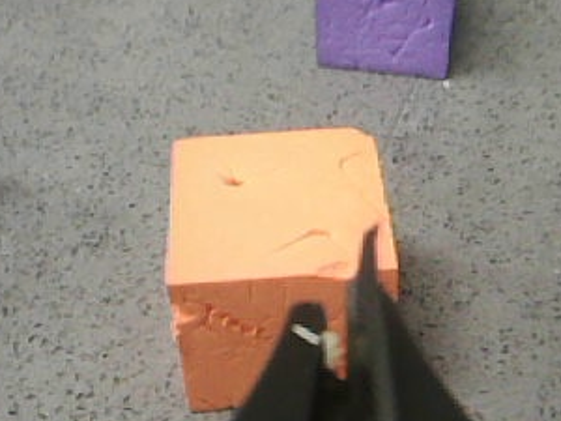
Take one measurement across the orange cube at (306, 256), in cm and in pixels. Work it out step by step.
True size ≈ 6.3 cm
Edges: (166, 279), (393, 243)
Size in pixels = sqrt((393 - 166)^2 + (279 - 243)^2) = 230 px
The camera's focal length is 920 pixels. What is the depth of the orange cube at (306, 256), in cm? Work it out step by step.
Depth = focal length * true size / size in pixels = 920 * 6.3 / 230 = 25.2 cm
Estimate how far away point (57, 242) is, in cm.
33.6
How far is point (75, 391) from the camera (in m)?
0.289
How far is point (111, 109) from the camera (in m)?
0.394
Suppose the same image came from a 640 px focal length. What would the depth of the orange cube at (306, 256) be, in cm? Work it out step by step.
Depth = focal length * true size / size in pixels = 640 * 6.3 / 230 = 17.5 cm
